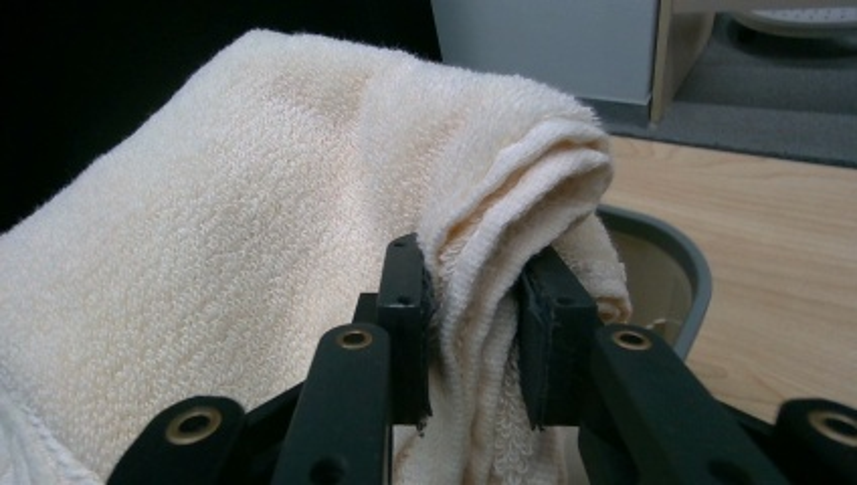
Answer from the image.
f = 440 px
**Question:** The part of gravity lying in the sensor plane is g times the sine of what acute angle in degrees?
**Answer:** approximately 46°

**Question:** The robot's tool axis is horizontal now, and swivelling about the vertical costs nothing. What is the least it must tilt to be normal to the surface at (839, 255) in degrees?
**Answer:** approximately 90°

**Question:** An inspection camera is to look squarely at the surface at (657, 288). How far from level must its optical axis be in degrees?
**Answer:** approximately 6°

